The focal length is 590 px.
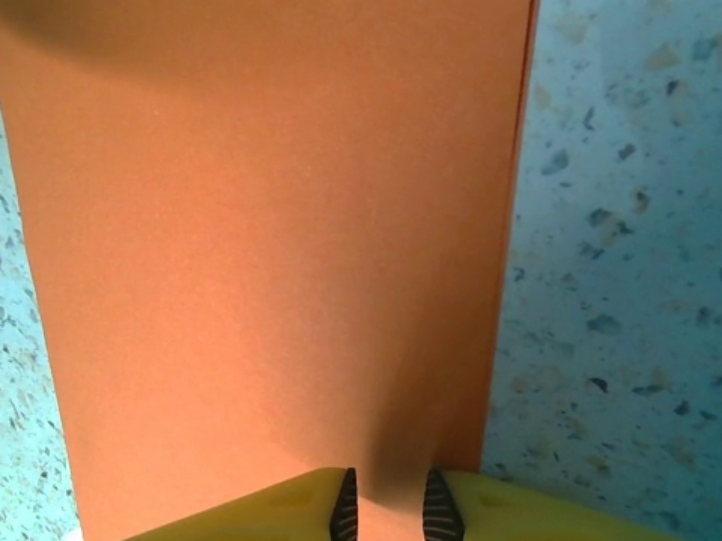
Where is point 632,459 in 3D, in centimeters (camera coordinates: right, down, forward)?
(3.5, 2.4, 7.4)

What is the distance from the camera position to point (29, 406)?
5.72 inches

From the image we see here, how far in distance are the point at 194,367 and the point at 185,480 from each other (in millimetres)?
29

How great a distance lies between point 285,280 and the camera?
0.092 metres

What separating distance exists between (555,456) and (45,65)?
105 mm

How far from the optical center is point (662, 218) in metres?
0.064

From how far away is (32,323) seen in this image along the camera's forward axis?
0.133m

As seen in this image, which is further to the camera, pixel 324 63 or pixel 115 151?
pixel 115 151

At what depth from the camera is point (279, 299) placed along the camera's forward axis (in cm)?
9.4

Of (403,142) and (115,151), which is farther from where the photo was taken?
(115,151)

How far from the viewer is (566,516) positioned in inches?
2.76

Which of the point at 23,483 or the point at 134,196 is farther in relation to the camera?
the point at 23,483

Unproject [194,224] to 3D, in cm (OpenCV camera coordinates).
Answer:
(-2.7, -0.8, 9.8)

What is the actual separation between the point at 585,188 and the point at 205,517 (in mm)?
60

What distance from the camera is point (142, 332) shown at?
0.114 meters

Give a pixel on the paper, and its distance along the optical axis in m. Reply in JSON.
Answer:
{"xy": [265, 197], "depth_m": 0.089}

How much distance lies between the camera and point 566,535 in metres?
0.067

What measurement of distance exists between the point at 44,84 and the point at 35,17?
11 millimetres
